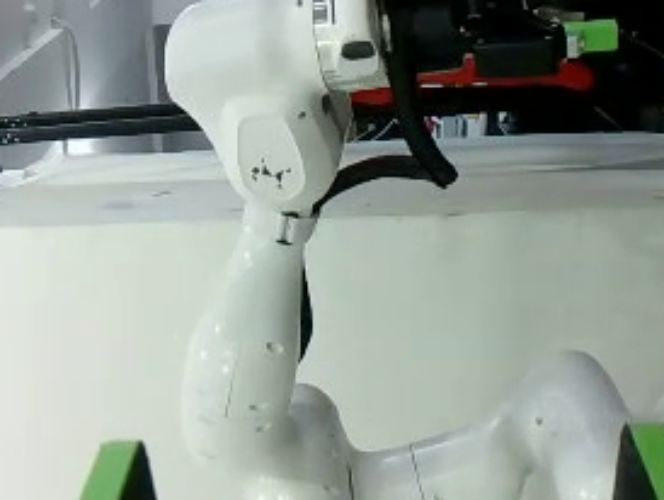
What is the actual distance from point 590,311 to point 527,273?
196mm

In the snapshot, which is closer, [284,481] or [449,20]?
[449,20]

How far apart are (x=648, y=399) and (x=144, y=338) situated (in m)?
1.260

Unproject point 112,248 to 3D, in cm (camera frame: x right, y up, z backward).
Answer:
(-48.0, 0.0, -188.6)

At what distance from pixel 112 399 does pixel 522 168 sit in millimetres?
1162

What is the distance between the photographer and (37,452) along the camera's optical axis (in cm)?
209.2

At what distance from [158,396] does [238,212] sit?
0.486 meters

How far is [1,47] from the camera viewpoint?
3.179 m

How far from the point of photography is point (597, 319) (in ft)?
6.695

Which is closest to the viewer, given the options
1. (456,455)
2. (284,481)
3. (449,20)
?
(449,20)

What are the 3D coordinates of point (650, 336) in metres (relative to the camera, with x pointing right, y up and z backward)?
(0.783, -0.219, -2.068)

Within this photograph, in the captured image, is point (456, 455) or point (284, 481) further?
point (456, 455)

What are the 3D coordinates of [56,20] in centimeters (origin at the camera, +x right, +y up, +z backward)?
(-129.2, 105.1, -387.0)

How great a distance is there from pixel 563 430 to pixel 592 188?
1.228m

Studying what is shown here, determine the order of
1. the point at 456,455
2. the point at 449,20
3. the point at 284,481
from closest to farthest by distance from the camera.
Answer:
the point at 449,20 < the point at 284,481 < the point at 456,455

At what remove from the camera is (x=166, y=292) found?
1.927 metres

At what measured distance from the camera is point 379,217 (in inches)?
76.01

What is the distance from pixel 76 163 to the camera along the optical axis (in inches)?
92.93

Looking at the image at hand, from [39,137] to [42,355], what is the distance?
54.3 cm

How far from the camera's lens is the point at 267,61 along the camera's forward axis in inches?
25.50

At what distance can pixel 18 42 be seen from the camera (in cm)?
339.5

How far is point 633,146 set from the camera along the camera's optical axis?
2301 mm
